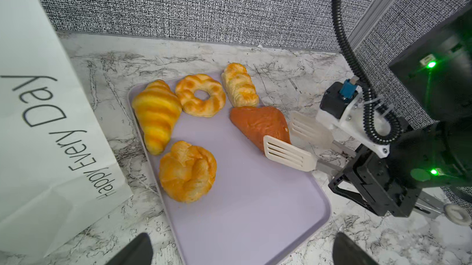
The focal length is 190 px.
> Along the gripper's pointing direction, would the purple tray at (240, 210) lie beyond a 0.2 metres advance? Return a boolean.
false
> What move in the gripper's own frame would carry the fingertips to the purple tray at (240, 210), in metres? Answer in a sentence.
It's 0.002 metres to the right, 0.164 metres down and 0.173 metres forward in the gripper's frame.
